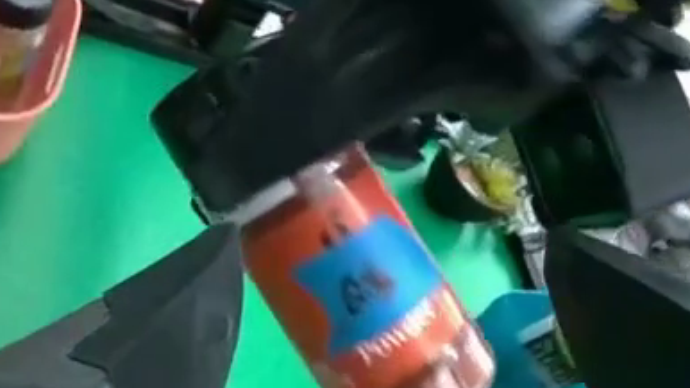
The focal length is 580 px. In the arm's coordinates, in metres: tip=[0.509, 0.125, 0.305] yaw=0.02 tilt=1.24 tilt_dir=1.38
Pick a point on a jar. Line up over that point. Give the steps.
Jar: pixel (369, 299)
Where the gripper would land: below the image
Error right in the image ~ 0.015 m
Error up in the image ~ 0.014 m
Image right, in the arm's axes = (cos(yaw), sin(yaw)) = (cos(0.02), sin(0.02)) = (1.000, 0.020)
Image up, in the arm's axes = (-sin(yaw), cos(yaw)) = (-0.020, 1.000)
Move = error right * image right + error up * image up = 0.015 * (1.000, 0.020) + 0.014 * (-0.020, 1.000) = (0.015, 0.014) m
Target = tip + move = (0.509, 0.125) + (0.015, 0.014) = (0.524, 0.139) m
Distance to move = sqrt(0.015**2 + 0.014**2) = 0.021 m
Lined up before moving (within 0.02 m)? 0.021 >= 0.02, so no
